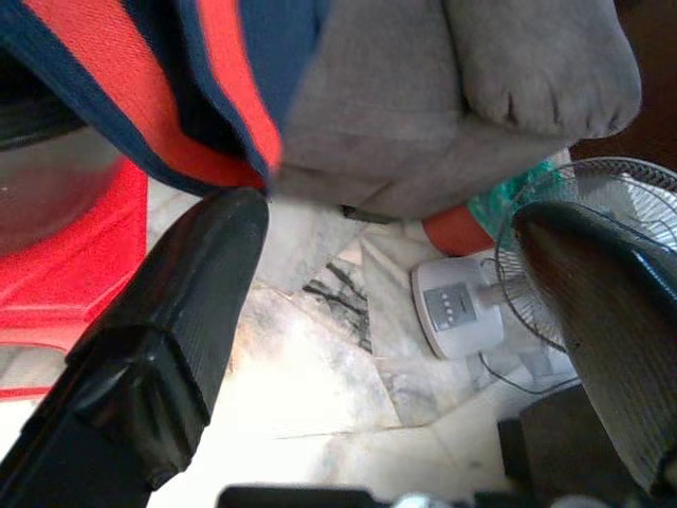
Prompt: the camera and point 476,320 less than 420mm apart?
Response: No.

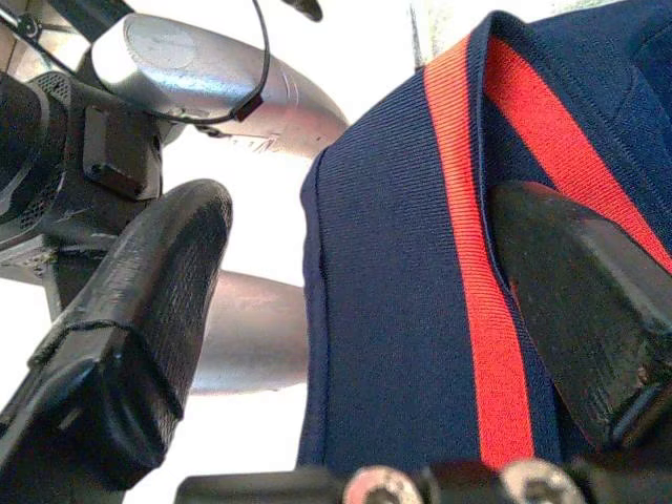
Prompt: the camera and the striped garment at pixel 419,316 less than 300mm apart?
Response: Yes.

